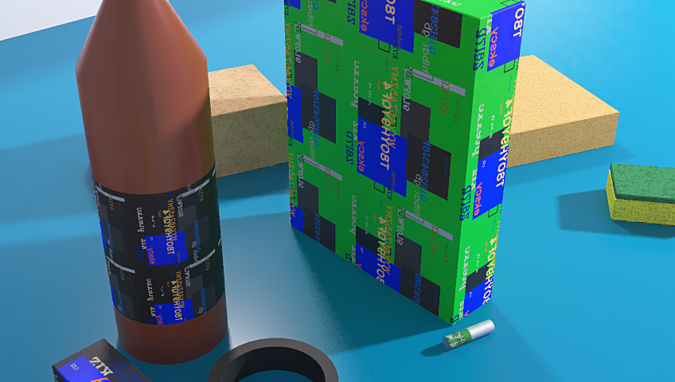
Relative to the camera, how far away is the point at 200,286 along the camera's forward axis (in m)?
0.664

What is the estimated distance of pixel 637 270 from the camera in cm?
79.3

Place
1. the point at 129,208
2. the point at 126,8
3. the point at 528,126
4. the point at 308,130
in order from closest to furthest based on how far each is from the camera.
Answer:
the point at 126,8
the point at 129,208
the point at 308,130
the point at 528,126

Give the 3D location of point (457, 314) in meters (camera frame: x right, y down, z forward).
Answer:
(0.098, 0.101, 0.726)

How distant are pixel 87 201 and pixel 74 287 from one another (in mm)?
140

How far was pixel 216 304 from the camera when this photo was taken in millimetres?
688

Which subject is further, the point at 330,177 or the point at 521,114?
the point at 521,114

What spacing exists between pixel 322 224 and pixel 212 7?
65.6cm

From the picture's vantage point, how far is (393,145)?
2.293 ft

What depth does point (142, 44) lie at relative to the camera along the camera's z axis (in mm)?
565

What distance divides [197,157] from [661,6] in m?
0.997

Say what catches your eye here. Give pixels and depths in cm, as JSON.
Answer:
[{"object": "battery", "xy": [468, 334], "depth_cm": 70.5}]

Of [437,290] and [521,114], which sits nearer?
[437,290]

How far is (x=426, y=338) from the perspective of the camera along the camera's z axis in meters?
0.714

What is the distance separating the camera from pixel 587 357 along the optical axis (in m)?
0.696

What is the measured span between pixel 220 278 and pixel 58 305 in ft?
0.524

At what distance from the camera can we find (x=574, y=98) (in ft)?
3.270

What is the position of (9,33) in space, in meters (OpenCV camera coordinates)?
(-0.461, -0.222, 1.250)
